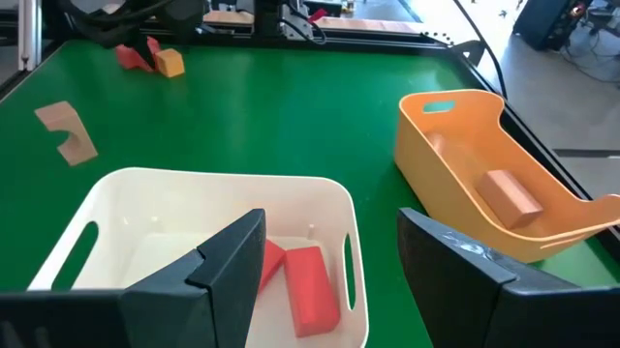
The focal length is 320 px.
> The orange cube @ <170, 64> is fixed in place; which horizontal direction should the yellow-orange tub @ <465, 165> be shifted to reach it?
left
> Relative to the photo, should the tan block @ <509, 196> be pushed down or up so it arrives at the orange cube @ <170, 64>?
up
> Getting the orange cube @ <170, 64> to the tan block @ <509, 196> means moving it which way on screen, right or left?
right
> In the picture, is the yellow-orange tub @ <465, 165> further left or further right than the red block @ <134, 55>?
right
